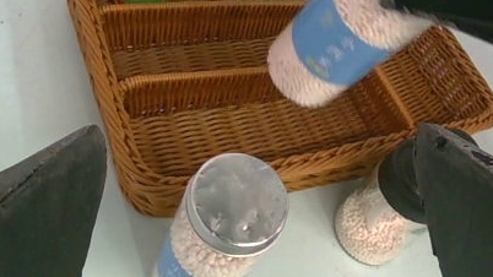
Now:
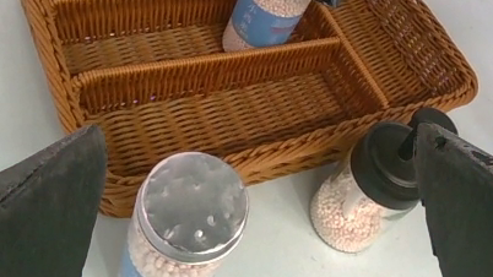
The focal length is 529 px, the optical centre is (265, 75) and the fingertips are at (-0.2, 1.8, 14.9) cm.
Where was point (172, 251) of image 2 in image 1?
[218, 243]
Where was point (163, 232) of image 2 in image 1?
[211, 224]
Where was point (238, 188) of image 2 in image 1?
[279, 188]
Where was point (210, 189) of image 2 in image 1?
[254, 187]
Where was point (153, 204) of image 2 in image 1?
[202, 198]
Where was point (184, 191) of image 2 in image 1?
[230, 188]
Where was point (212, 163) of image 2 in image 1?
[256, 164]
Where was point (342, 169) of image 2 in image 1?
[367, 184]
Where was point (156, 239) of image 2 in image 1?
[204, 230]
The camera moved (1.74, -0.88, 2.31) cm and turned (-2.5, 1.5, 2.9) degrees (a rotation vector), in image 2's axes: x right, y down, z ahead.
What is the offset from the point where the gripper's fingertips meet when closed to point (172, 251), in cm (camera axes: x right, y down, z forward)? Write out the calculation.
Match in image 1: (218, 243)
Lens distortion: small
Without the rotation = (218, 243) rotated by (2.5, -1.5, -2.9) degrees = (213, 221)
Disparity in x = 213 - 172 = 41 px
Pixels from centre = 213 - 265 = -52 px
Depth = (focal length × move right - pixels from centre × move ahead) / disparity = (529 × 1.74 - (-52) × 2.31) / 41 = (920.46 - (-120.12)) / 41 = 1040.58 / 41 = 25.4 cm
Right of the camera = (x - centre x) × depth / focal length = (172 - 265) × 25.4 / 529 = -4.5 cm
Down from the camera = (y - centre y) × depth / focal length = (251 - 75) × 25.4 / 529 = 8.5 cm
Offset = (right, down, depth) - fingertips = (-4.5, 8.5, 25.4) - (-0.2, 1.8, 14.9) = (-4.3, 6.7, 10.5) cm
Between the fingers? no
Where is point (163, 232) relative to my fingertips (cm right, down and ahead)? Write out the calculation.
Match in image 1: (211, 224)
Lens distortion: small
Without the rotation = (211, 224) rotated by (2.5, -1.5, -2.9) degrees = (205, 203)
Disparity in x = 205 - 163 = 42 px
Pixels from centre = 205 - 265 = -60 px
Depth = (focal length × move right - pixels from centre × move ahead) / disparity = (529 × 1.74 - (-60) × 2.31) / 42 = (920.46 - (-138.6)) / 42 = 1059.06 / 42 = 25.2 cm
Right of the camera = (x - centre x) × depth / focal length = (163 - 265) × 25.2 / 529 = -4.9 cm
Down from the camera = (y - centre y) × depth / focal length = (232 - 75) × 25.2 / 529 = 7.5 cm
Offset = (right, down, depth) - fingertips = (-4.9, 7.5, 25.2) - (-0.2, 1.8, 14.9) = (-4.7, 5.7, 10.3) cm
Between the fingers? no
